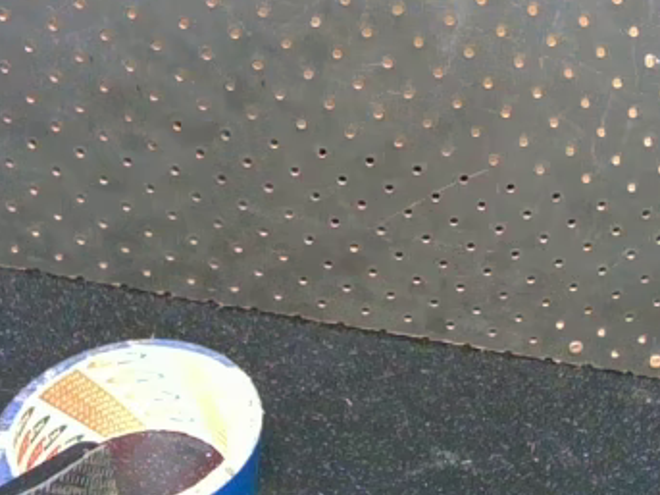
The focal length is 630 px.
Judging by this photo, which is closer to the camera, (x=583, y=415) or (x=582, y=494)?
(x=582, y=494)

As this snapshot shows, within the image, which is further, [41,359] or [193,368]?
[41,359]

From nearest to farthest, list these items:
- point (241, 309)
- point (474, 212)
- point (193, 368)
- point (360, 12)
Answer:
point (193, 368) < point (360, 12) < point (474, 212) < point (241, 309)

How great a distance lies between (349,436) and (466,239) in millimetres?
128

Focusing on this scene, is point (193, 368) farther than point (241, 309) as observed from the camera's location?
No

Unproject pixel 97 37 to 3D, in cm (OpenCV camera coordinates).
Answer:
(-11.7, -10.7, 33.5)

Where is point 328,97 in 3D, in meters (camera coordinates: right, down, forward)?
(0.000, -0.078, 0.331)

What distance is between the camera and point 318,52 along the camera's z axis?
0.323 meters

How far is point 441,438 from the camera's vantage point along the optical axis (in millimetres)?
300

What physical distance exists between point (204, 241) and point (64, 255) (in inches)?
3.40

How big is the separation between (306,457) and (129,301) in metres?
0.148

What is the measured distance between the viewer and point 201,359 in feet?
0.827

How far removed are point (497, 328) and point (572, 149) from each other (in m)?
0.114

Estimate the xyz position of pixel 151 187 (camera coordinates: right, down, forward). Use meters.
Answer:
(-0.100, -0.033, 0.368)

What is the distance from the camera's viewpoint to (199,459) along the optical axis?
269mm

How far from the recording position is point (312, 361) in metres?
0.340

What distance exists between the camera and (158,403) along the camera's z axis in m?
0.267

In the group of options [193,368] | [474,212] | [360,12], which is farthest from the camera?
[474,212]

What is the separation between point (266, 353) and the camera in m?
0.342

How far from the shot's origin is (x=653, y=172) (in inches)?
12.55

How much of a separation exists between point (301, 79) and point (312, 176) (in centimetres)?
5.2

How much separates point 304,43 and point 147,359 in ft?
0.563

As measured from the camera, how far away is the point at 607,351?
0.364m
